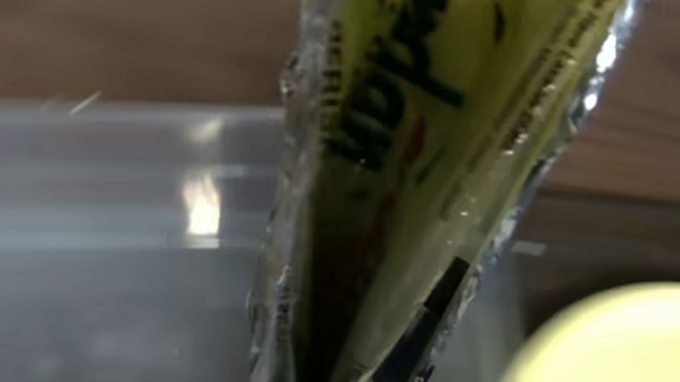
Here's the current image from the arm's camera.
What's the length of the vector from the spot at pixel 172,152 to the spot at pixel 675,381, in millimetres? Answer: Best guess: 248 millimetres.
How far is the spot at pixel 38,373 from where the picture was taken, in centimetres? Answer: Maybe 22.8 centimetres.
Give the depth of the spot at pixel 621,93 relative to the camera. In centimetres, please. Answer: 32.7 centimetres, roughly.
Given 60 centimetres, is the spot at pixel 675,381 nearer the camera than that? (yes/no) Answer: yes
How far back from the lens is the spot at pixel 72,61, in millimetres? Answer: Its depth is about 293 millimetres.
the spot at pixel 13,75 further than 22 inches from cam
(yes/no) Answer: no
